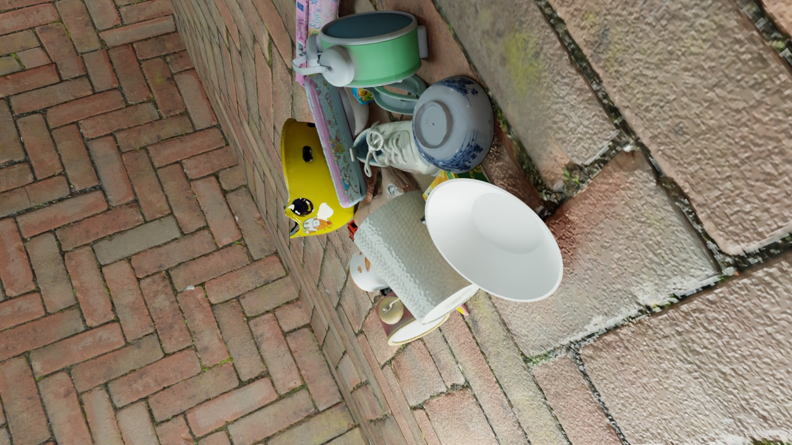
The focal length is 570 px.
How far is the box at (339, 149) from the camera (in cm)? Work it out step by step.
Endpoints: (317, 74), (356, 204)
Actual size ~ 22.4 cm
Apparent size = sqrt((356 - 317)**2 + (204 - 74)**2) = 136 px
Depth = focal length * actual size / apparent size = 570 * 22.4 / 136 = 93.9 cm
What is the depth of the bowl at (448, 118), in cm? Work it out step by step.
Endpoints: (453, 75), (453, 172)
Actual size ~ 11.1 cm
Apparent size = 172 - 75 = 97 px
Depth = focal length * actual size / apparent size = 570 * 11.1 / 97 = 65.2 cm
